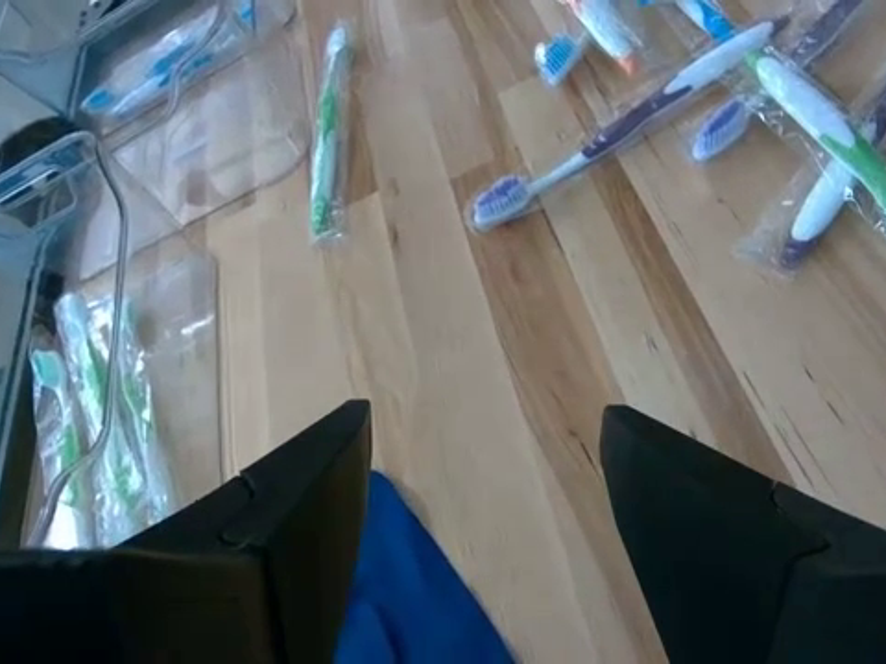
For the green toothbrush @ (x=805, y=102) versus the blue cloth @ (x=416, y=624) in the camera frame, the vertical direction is up.
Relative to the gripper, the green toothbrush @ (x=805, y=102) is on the right.
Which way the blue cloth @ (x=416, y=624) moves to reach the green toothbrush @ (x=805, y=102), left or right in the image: right.
